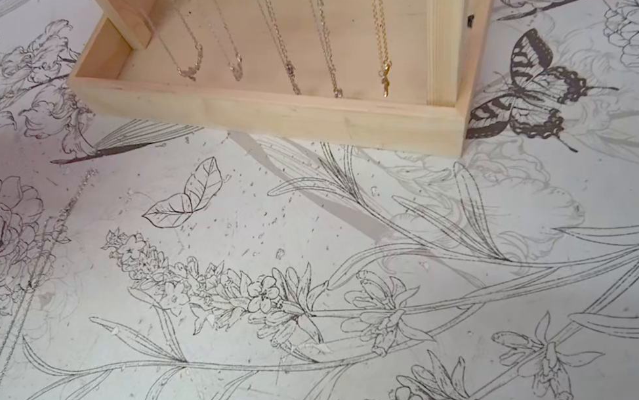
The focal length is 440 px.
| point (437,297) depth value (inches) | 9.8 |
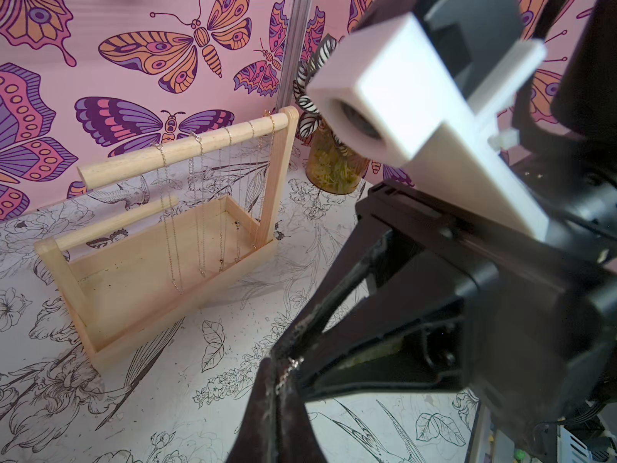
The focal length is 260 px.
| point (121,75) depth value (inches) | 17.4 |
